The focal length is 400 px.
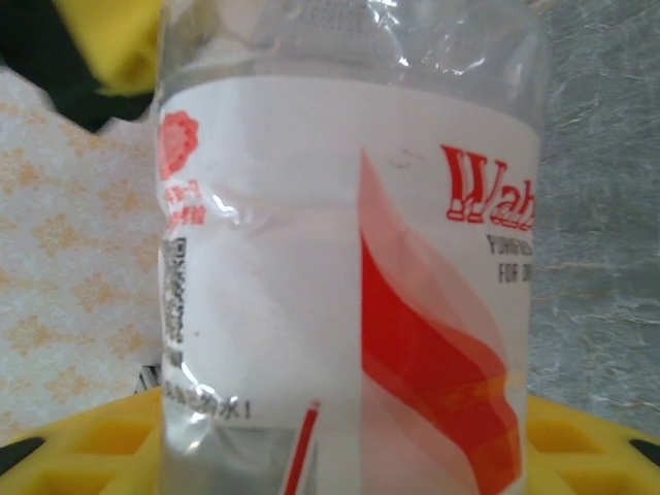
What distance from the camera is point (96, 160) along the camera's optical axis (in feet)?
1.811

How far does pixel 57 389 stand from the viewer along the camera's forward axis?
1.899 feet

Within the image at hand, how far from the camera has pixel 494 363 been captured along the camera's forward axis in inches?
2.42

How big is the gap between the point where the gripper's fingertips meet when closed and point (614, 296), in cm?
12.6

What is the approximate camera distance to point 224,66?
0.058 metres

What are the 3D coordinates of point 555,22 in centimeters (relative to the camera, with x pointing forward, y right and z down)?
(19.9, 11.0, -11.1)

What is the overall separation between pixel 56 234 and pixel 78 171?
0.091 m

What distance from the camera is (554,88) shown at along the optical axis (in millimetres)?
193

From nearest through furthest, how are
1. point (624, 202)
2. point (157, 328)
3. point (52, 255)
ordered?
1. point (624, 202)
2. point (52, 255)
3. point (157, 328)

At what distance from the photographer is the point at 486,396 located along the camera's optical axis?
6.0cm

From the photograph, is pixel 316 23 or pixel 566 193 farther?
pixel 566 193

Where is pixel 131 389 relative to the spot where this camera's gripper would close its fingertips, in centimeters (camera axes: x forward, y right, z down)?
(54.5, -32.4, 19.6)

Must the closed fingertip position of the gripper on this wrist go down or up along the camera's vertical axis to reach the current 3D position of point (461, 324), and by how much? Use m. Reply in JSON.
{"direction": "up", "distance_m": 0.023}

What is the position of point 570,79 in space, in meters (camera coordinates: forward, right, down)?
(0.187, 0.111, -0.077)

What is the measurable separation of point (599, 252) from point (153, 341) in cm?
64.2

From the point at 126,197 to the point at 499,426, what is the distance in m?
0.623

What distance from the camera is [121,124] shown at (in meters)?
0.560

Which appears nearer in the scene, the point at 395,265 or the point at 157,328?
the point at 395,265

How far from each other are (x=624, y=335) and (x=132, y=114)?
0.624 feet

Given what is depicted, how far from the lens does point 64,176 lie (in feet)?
1.756

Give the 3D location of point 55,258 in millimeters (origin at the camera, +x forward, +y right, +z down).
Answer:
(547, -382, 19)

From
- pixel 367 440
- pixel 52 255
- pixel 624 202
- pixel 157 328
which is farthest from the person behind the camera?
pixel 157 328

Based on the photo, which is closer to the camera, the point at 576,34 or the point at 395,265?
the point at 395,265

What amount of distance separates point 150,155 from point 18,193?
0.553 feet

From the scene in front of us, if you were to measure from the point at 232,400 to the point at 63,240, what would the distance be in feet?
2.006

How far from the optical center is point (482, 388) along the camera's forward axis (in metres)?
0.060

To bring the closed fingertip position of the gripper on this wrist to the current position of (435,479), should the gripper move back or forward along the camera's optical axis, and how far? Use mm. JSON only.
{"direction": "back", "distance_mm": 38}
